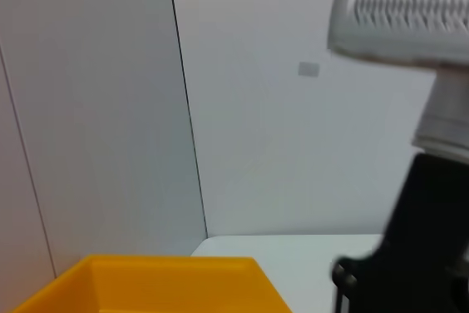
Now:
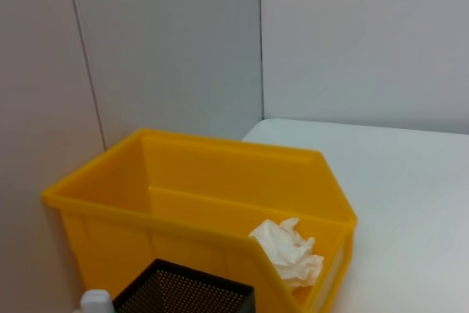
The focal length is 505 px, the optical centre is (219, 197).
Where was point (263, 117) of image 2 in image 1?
[207, 236]
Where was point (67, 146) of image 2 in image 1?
[19, 277]
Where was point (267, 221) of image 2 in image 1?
out of view
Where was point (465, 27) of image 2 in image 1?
[368, 144]
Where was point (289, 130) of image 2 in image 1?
[232, 244]
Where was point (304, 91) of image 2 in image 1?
[241, 208]
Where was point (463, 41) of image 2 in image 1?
[369, 155]
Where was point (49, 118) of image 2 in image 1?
[2, 252]
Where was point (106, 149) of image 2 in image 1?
[56, 277]
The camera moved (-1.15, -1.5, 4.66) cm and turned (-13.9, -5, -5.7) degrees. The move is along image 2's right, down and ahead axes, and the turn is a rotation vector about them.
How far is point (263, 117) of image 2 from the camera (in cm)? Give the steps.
Match in image 1: (207, 236)
Lens distortion: small
Without the rotation = (207, 236) rotated by (13.9, 5, 5.7) degrees = (254, 114)
Parallax in x = 254 − 263 = -9 px, too small to triangulate
Estimated depth ≈ 84.0 cm
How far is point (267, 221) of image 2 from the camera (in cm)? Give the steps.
Match in image 1: out of view, so can't triangulate
Estimated depth ≈ 44.9 cm
